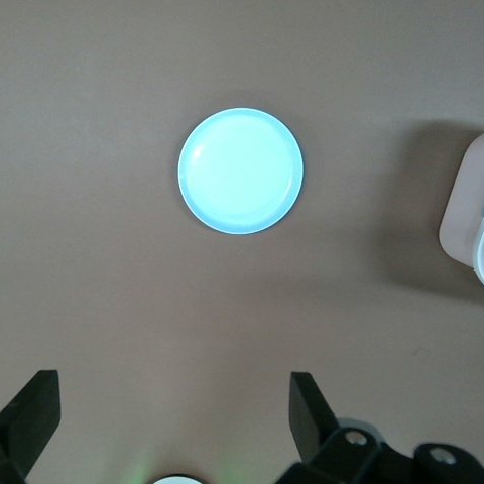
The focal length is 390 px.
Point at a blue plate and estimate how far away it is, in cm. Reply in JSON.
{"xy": [241, 158], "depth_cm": 59.1}
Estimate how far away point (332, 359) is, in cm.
64.7
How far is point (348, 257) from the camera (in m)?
0.615
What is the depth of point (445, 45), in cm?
55.1
